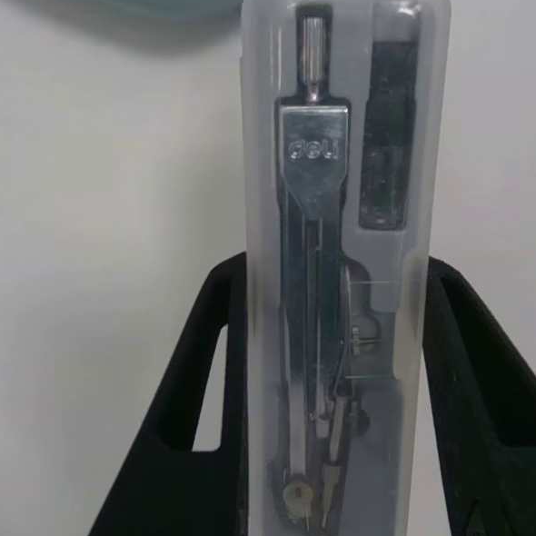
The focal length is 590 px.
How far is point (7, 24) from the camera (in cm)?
23.1
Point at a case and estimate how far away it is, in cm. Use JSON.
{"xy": [345, 33], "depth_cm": 12.1}
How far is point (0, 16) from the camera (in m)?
0.231
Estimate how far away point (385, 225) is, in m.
0.132
